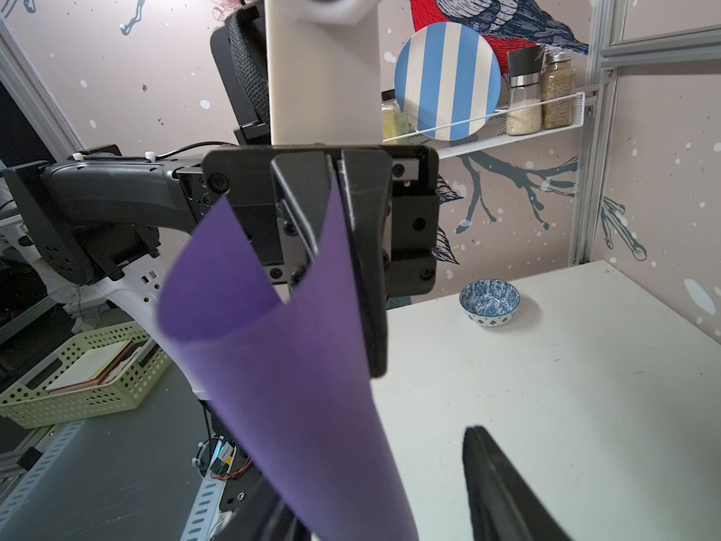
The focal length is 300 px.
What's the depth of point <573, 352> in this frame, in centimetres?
50.8 cm
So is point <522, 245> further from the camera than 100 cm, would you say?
nope
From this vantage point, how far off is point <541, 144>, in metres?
0.638 m
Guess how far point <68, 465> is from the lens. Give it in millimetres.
615 mm
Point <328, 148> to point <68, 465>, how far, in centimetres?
80.9 cm
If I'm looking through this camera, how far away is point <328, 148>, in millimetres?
122 mm
